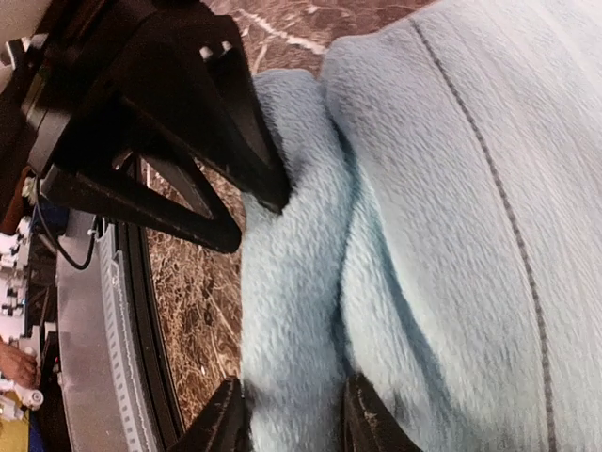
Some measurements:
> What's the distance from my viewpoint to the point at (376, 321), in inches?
Somewhere near 3.6 in.
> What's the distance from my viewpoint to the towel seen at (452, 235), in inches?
Somewhere near 3.5 in.
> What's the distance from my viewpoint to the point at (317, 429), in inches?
Somewhere near 3.2 in.
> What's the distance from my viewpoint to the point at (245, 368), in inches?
Somewhere near 3.6 in.
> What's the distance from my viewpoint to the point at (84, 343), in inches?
Somewhere near 14.4 in.
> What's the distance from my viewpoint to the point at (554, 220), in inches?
Somewhere near 2.8 in.
